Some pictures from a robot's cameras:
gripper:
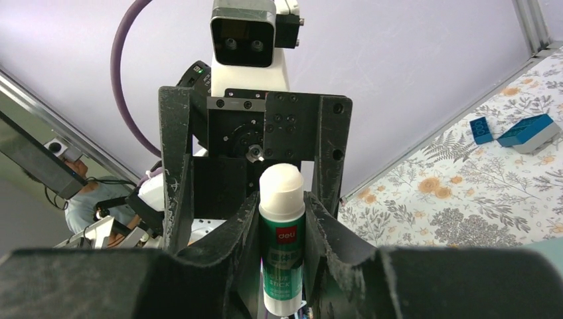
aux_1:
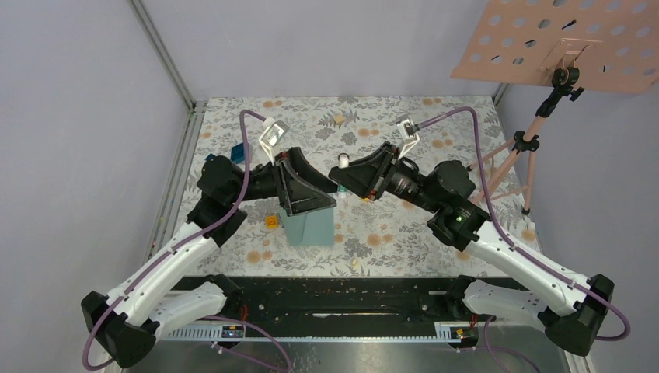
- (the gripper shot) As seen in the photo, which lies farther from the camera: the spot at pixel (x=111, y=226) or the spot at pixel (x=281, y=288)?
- The spot at pixel (x=111, y=226)
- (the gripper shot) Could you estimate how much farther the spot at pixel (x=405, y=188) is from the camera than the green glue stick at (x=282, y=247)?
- About 54 cm
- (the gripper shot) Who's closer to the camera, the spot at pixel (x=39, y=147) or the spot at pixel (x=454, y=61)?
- The spot at pixel (x=39, y=147)
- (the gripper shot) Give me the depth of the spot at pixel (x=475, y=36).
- About 71 cm
